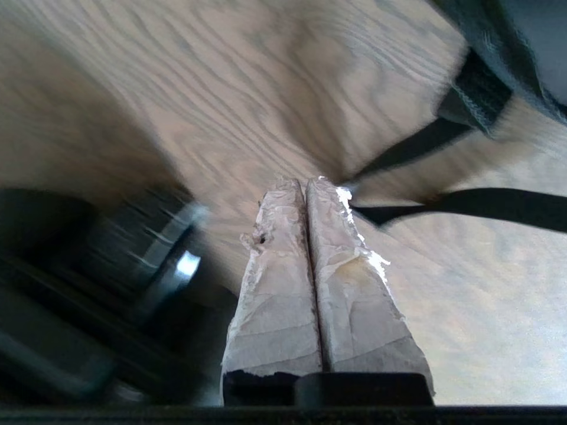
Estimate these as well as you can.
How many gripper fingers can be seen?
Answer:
There are two gripper fingers.
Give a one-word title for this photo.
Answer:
Gripper
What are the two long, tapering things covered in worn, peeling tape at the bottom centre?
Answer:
They are the fingers of the gripper.
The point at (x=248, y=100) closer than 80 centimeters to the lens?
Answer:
Yep.
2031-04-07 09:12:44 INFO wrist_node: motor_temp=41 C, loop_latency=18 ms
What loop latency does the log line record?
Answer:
The log line records a loop latency of 18 ms.
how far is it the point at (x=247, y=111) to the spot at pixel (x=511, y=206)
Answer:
~21.9 centimeters.
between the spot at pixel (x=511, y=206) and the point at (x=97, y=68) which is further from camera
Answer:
The point at (x=97, y=68).
